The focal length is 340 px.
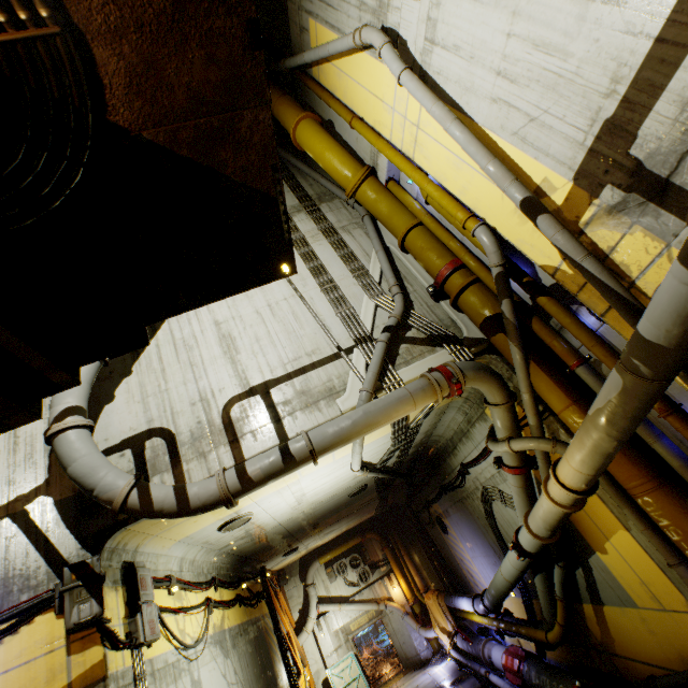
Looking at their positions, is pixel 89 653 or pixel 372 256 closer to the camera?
pixel 89 653

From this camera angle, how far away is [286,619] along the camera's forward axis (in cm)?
1714

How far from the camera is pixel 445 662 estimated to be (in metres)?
16.0

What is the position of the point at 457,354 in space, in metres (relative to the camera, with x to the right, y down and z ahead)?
(2.40, 0.22, 7.29)

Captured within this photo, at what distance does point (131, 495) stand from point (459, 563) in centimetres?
1515

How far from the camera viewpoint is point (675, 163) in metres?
3.64

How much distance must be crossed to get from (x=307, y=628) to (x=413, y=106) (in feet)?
75.8

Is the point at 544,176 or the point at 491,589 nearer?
the point at 544,176

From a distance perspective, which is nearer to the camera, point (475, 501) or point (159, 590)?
point (159, 590)

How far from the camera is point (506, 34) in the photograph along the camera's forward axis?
15.5ft

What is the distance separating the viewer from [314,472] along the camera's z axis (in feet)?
27.7

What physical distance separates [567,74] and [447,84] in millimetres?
2268

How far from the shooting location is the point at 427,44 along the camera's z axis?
237 inches

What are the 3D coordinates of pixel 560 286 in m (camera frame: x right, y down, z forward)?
(3.75, -1.00, 5.96)

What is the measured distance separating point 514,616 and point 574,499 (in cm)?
932

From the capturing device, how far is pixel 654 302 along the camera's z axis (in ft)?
10.8

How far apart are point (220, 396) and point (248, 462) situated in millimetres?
1814

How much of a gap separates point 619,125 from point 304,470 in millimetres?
7884

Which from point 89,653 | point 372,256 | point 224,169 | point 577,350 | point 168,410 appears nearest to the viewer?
point 224,169

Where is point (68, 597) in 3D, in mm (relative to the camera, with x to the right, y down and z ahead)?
(-3814, 3501, 4758)

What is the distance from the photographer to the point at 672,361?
3.36 meters

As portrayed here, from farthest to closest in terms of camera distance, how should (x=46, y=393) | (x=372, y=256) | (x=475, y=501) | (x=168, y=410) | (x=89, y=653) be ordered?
(x=475, y=501) > (x=372, y=256) > (x=168, y=410) > (x=89, y=653) > (x=46, y=393)

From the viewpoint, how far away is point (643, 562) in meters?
6.04
